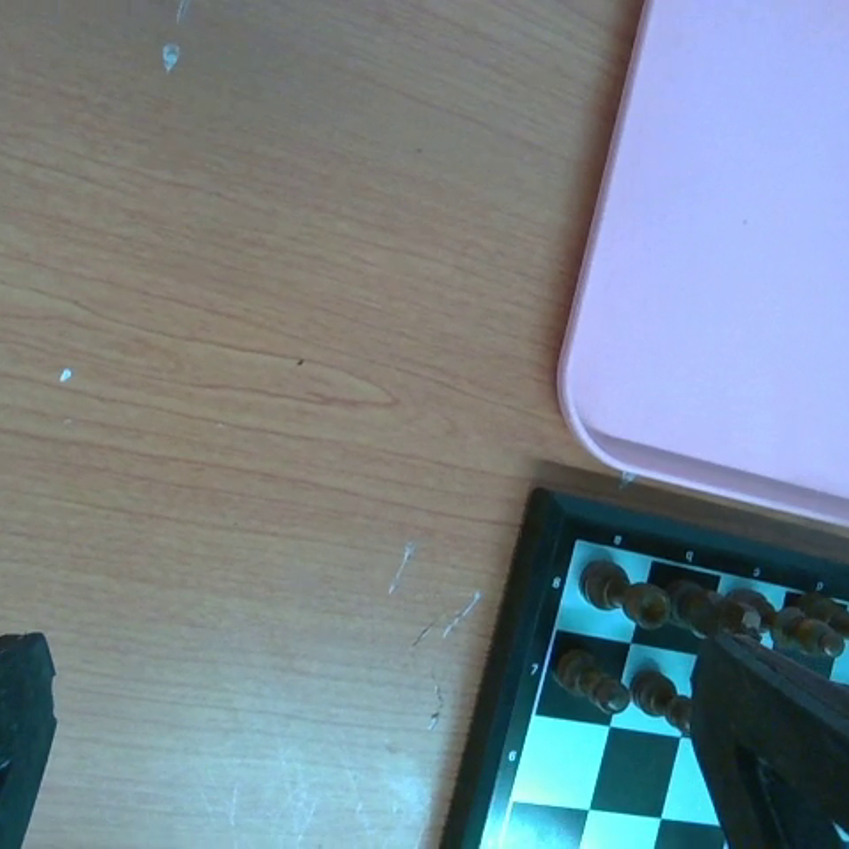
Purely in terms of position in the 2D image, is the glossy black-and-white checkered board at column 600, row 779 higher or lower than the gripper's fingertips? Lower.
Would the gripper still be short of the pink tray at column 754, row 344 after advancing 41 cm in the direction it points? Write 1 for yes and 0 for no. 0
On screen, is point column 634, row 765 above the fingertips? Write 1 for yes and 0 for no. 0.
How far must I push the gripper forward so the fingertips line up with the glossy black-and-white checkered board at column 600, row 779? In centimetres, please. About 10.3 cm.
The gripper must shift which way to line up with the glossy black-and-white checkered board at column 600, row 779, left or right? Right.
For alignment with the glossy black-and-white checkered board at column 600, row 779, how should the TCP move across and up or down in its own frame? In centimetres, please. Right: 8.4 cm, down: 15.1 cm.
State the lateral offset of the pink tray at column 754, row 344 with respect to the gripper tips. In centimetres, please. Right: 15.3 cm.
